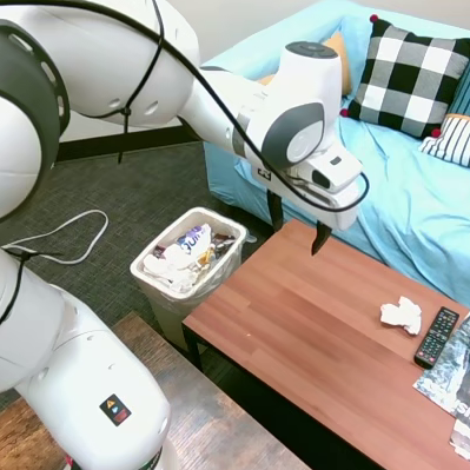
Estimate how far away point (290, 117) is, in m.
0.549
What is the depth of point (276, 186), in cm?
77.4
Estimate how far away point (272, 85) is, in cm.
57.0
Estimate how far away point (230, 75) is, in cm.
60.6
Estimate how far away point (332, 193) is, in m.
0.671
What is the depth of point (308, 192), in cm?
72.3
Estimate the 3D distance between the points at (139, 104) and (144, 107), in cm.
0.4
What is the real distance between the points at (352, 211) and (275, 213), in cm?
17.0
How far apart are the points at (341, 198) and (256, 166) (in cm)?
18.0
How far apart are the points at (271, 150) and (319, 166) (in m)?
0.123
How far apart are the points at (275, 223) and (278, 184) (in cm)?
10.1
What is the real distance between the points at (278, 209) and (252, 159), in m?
0.237
